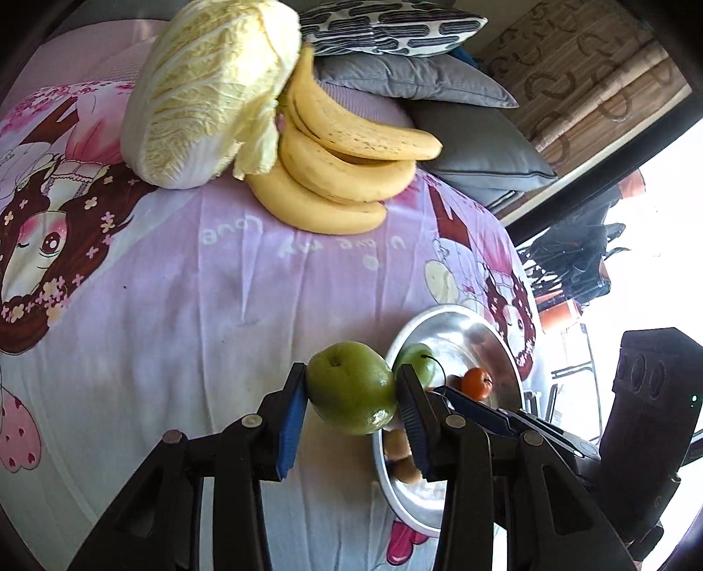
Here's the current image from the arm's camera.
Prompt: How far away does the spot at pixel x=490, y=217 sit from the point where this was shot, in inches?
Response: ~19.8 in

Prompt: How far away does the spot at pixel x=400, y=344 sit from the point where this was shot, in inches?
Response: ~8.2 in

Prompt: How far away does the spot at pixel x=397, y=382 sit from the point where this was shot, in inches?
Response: ~4.5 in

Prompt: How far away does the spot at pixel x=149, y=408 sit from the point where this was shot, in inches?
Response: ~4.9 in

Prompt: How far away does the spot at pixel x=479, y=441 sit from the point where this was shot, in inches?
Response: ~2.6 in

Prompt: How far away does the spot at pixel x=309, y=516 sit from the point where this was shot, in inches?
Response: ~5.7 in

